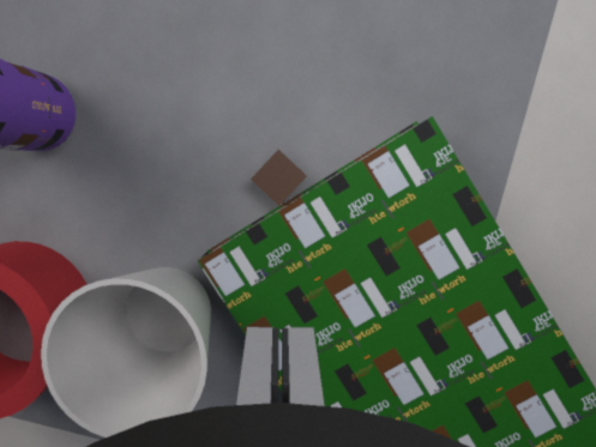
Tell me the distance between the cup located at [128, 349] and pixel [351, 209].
0.180 m
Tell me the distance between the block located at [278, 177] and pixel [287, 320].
0.091 m
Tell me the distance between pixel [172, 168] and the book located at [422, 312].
0.189 m
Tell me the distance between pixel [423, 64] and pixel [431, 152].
0.067 m
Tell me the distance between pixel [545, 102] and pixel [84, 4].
0.313 m
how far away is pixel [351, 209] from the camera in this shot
0.251 m
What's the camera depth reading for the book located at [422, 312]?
0.261 m
